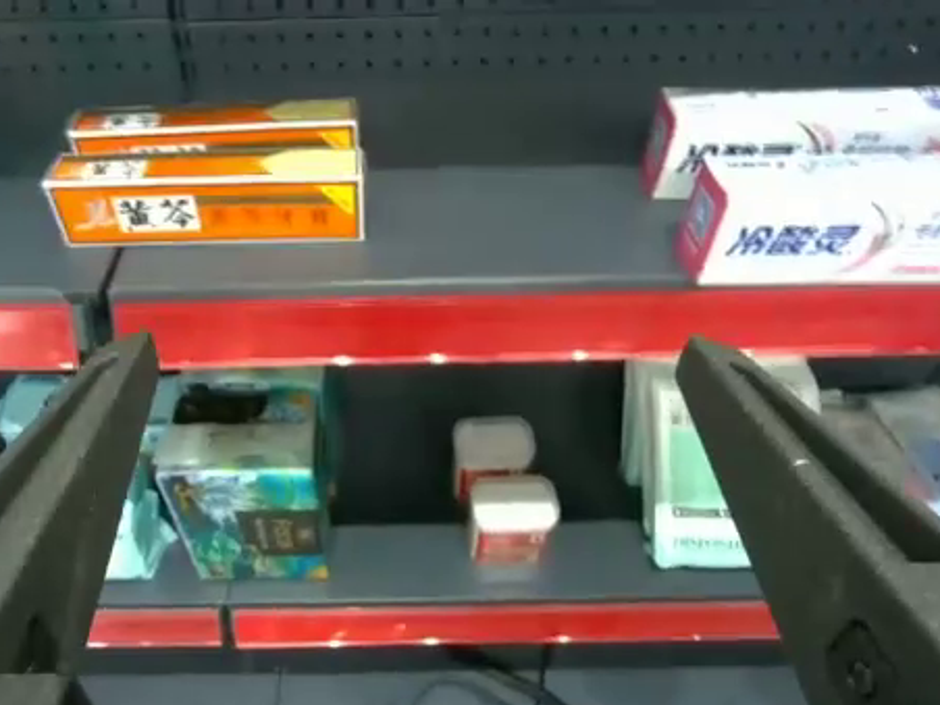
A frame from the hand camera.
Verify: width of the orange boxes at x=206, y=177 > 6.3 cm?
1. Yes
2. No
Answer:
2
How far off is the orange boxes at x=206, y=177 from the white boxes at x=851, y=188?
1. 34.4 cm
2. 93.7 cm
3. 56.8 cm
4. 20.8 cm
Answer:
1
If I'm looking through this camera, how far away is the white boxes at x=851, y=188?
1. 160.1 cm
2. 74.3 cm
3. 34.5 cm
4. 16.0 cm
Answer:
3
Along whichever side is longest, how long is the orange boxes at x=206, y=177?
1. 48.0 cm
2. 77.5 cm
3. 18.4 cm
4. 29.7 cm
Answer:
3
